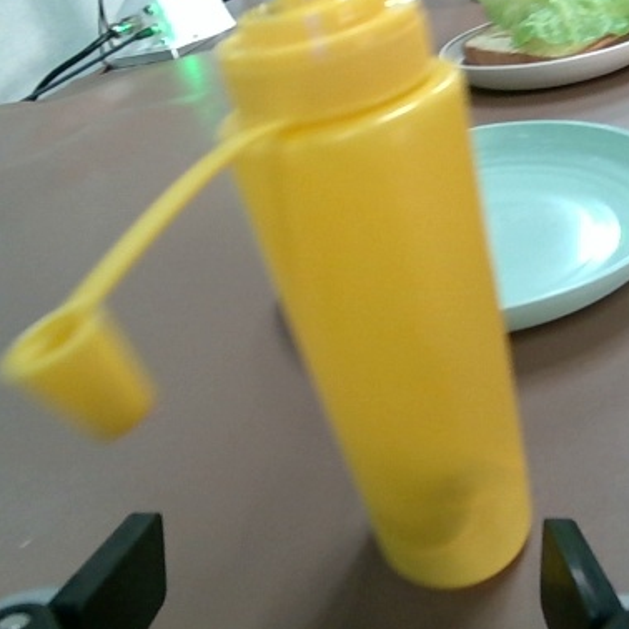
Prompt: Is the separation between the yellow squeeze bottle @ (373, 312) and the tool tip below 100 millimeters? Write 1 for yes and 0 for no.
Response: 1

